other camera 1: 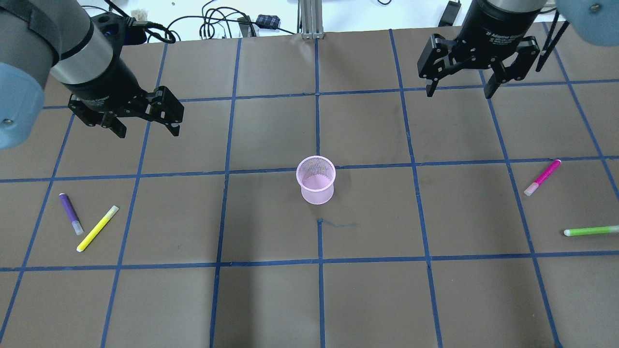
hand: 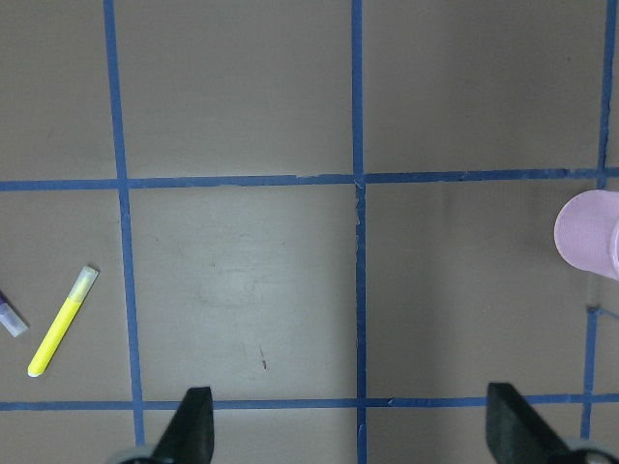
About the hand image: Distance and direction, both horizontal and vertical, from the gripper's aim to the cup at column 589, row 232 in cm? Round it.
right 23 centimetres, up 3 centimetres
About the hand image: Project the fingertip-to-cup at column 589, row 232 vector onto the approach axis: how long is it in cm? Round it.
24 centimetres
